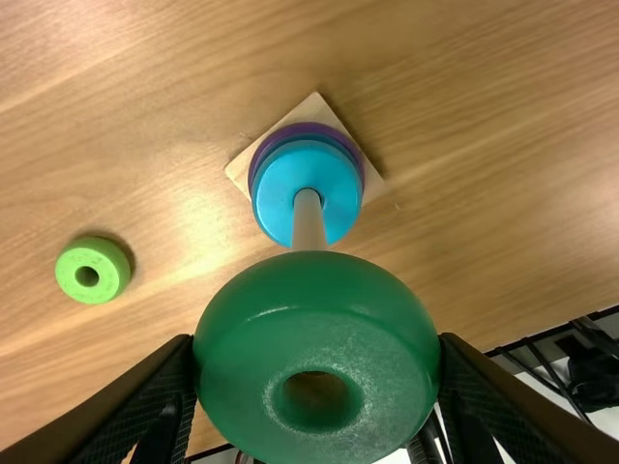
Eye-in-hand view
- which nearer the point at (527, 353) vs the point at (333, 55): the point at (333, 55)
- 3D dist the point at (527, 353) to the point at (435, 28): 31 cm
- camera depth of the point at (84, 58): 25 cm
